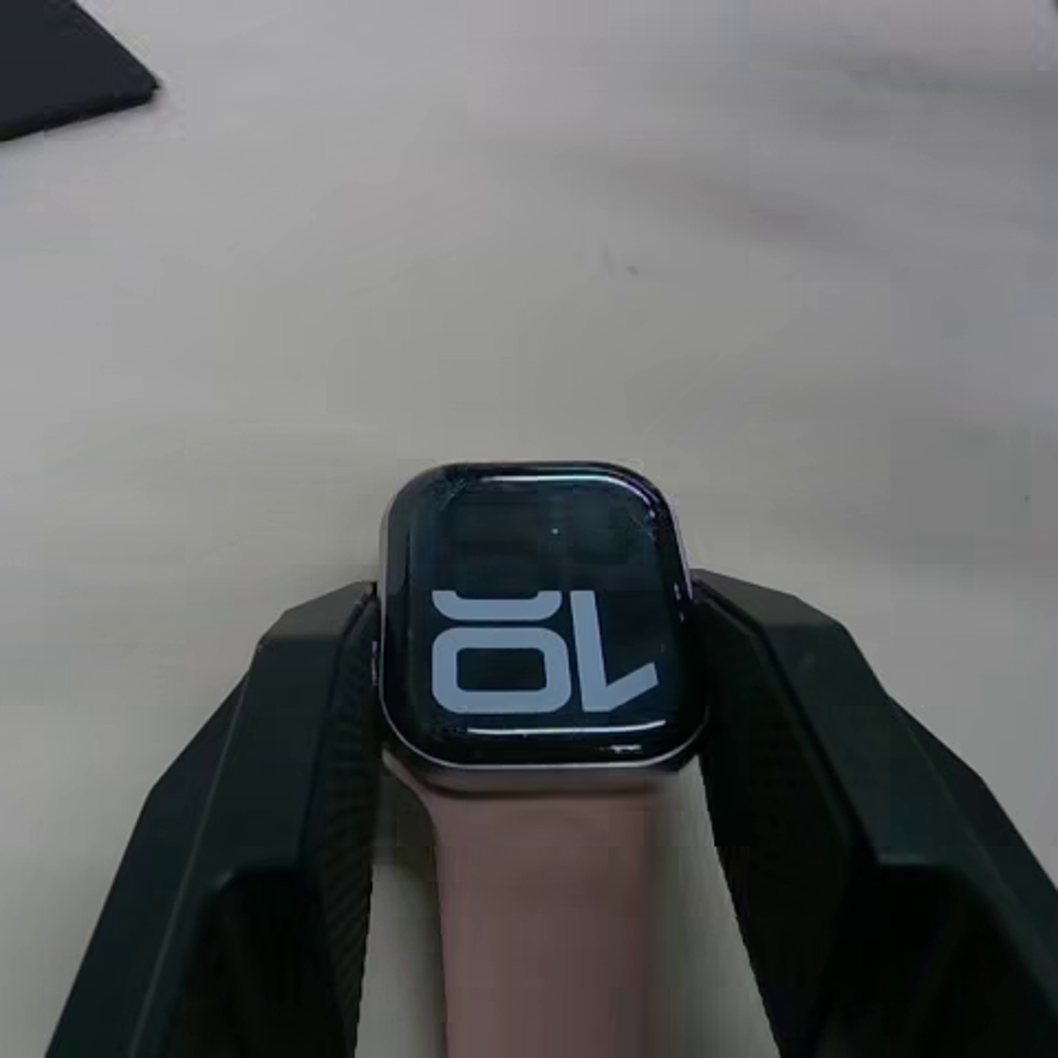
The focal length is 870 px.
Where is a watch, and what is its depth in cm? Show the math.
Position in the image: (538, 682)
Opposite edges: (386, 760), (686, 760)
Span in pixels = 686 - 386 = 300 px
Real span: about 3.0 cm
Depth = focal length * real span / span in pixels = 870 * 3.0 / 300 = 8.7 cm
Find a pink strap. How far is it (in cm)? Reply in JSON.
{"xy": [543, 876], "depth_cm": 8.4}
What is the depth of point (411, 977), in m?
0.086
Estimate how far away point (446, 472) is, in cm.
10.7
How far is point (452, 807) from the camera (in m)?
0.087
